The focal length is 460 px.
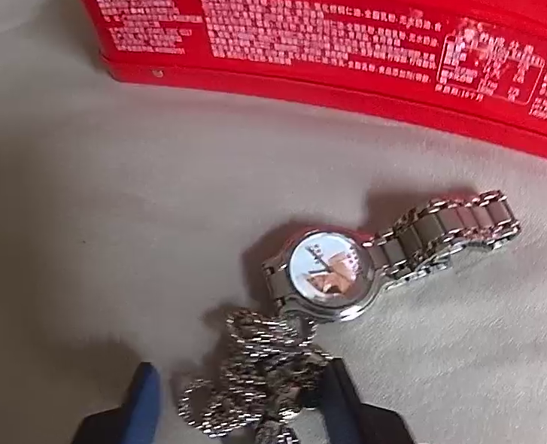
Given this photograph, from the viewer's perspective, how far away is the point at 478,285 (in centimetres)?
13.3

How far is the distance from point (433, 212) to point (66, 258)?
12.0cm

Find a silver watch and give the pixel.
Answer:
[331, 272]

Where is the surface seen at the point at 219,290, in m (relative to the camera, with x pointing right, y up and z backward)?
(-0.016, -0.021, -0.138)

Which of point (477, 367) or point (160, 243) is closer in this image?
point (477, 367)

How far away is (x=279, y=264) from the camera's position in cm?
13.2

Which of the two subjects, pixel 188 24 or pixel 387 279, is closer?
pixel 387 279

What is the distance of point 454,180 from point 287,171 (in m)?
0.06

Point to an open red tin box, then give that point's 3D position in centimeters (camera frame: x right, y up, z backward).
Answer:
(390, 58), at (4.0, 5.5, -14.5)

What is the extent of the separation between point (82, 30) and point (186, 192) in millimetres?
133

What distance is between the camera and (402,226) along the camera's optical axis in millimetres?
136

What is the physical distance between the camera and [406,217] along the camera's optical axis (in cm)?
13.6

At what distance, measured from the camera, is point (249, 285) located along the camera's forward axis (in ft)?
0.45

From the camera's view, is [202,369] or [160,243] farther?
[160,243]

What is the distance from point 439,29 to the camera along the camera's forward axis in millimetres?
129

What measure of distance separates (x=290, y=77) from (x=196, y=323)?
0.09m

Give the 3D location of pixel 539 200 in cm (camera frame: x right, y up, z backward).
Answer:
(9.6, 0.9, -14.7)

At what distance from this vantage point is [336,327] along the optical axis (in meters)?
0.13

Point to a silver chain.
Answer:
[258, 396]

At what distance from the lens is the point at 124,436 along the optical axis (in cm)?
8.3
